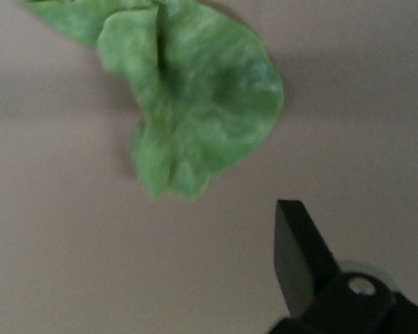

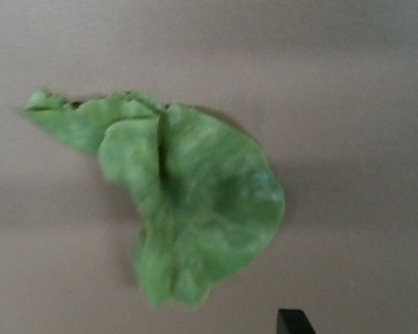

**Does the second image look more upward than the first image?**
yes

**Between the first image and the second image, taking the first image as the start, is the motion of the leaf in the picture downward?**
yes

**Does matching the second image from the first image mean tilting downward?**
no

